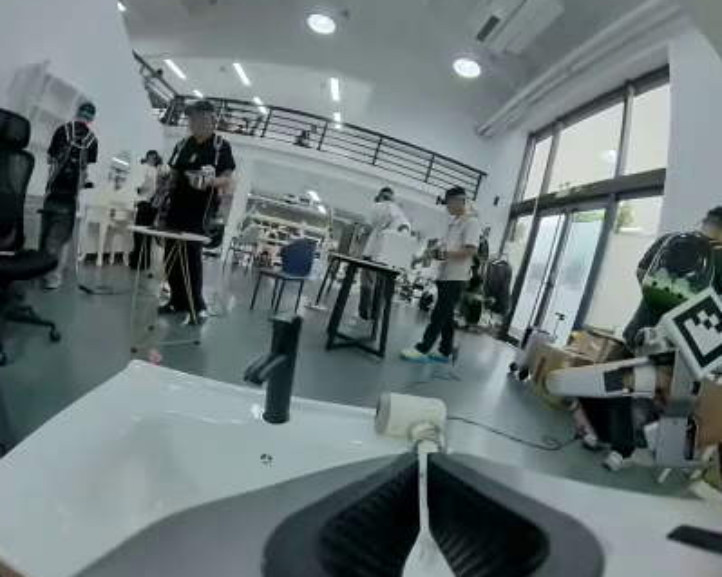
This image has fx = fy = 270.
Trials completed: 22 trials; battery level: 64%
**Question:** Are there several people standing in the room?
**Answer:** Yes, several people are standing in the room.

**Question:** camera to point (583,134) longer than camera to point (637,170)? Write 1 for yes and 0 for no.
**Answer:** 1

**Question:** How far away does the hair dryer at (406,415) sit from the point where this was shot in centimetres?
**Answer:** 41 centimetres

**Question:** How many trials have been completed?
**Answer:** A total of 22 trials have been completed.

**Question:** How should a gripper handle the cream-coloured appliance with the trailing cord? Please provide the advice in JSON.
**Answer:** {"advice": "Grasp it firmly by the handle, keep it away from water, and avoid pulling on or snagging the cord."}

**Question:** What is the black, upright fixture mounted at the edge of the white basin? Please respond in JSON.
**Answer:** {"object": "faucet"}

